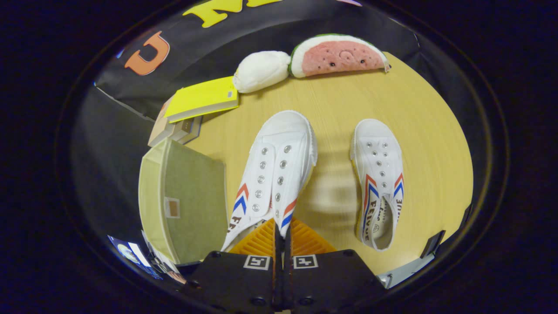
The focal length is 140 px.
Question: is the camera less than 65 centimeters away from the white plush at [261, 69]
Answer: yep

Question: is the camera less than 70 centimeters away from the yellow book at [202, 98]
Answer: yep

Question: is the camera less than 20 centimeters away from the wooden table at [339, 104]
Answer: nope

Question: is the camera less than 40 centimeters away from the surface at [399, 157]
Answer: yep

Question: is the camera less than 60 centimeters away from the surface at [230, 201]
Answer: yep

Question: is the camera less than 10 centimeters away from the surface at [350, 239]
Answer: nope

